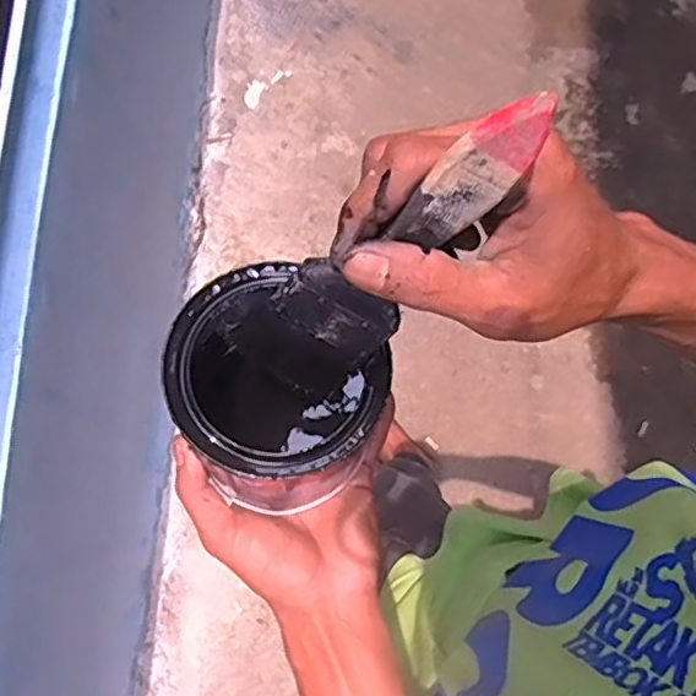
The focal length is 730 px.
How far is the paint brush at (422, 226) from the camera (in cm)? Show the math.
Edge pixels: (284, 318), (556, 97)
Actual size across the line of sight ≈ 12.5 cm
Size in pixels = √((556 - 284)² + (318 - 97)²) = 350 px
Distance = focal length · actual size / size in pixels = 730 · 12.5 / 350 = 26.1 cm
